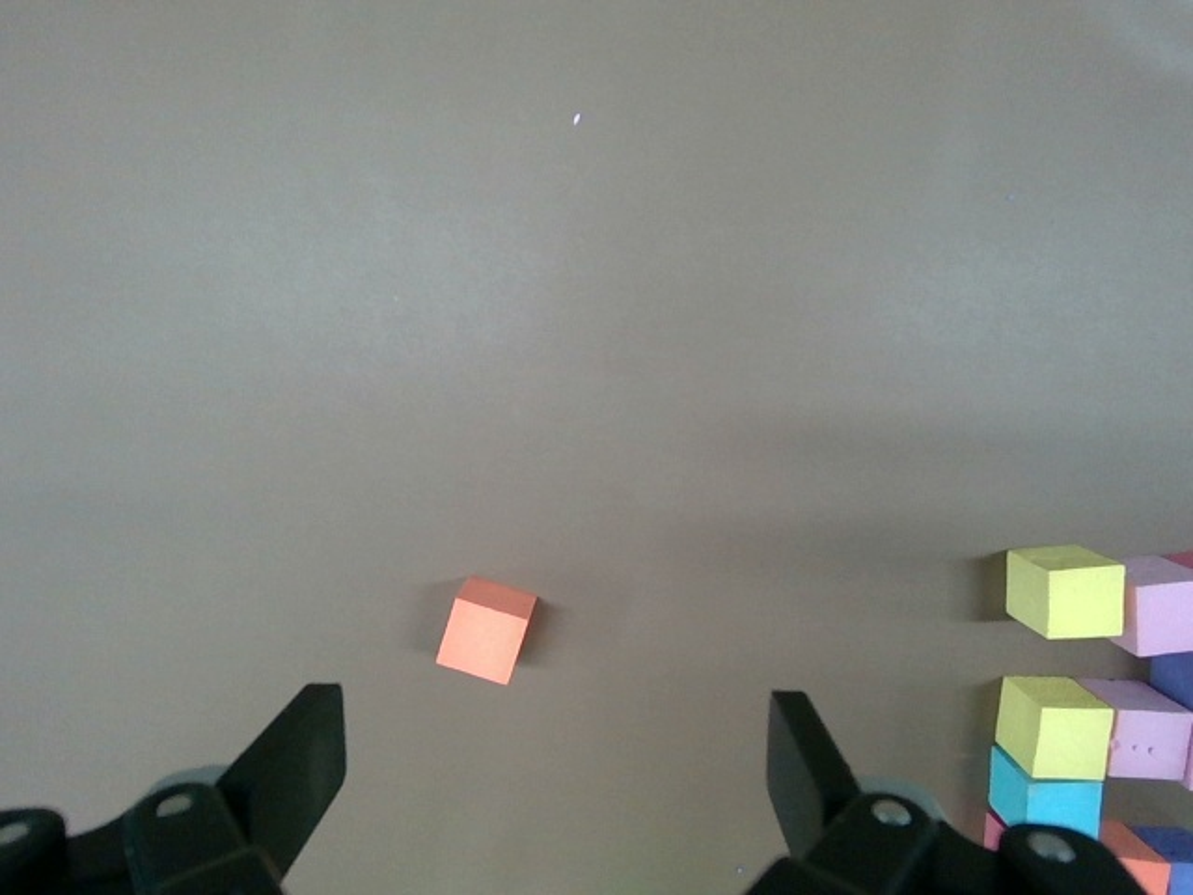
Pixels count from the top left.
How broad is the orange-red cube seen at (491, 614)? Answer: about 62 mm
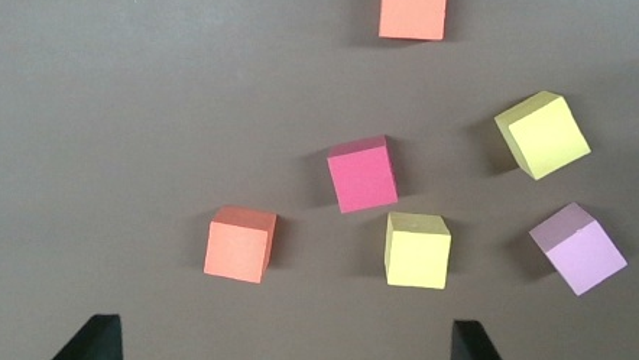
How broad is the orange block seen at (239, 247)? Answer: about 66 mm
